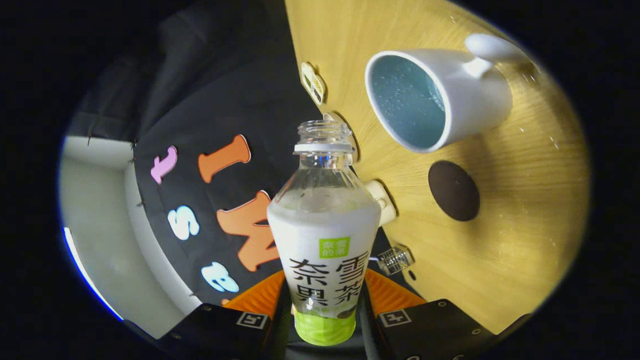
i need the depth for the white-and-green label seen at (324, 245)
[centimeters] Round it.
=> 7 centimeters
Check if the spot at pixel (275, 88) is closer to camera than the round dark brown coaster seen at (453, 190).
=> No
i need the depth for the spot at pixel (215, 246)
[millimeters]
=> 722 millimeters
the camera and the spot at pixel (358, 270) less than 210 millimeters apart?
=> Yes
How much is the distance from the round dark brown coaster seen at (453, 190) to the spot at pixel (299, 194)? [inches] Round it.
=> 8 inches
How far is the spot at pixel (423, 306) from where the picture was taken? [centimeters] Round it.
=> 6 centimeters
